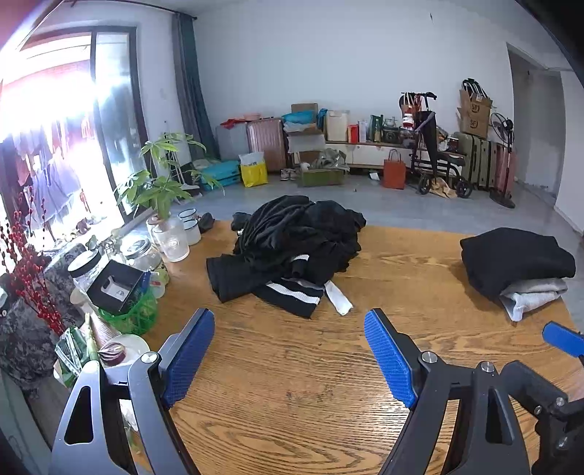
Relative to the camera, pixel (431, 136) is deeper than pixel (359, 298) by 1.12 m.
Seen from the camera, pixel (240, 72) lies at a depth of 2.10 m.
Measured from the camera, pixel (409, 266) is 0.47 m away.
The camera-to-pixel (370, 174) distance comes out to 2.19 m.
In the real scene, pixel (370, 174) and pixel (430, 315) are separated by 2.14 m, point to point.
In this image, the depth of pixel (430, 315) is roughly 0.35 m.
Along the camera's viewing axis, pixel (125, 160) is 1.81 m out.
